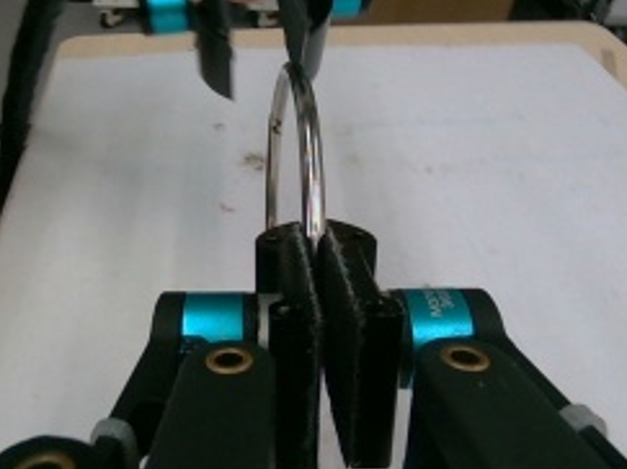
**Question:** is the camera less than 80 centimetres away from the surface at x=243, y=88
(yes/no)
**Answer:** Yes.

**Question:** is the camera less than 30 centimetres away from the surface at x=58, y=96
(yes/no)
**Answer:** No.

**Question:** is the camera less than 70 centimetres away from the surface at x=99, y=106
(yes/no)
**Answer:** Yes.

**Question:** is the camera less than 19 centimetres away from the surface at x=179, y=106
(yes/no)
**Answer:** No.

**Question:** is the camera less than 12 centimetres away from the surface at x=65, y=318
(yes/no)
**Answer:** No.

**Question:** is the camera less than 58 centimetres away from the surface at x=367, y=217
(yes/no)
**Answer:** Yes.

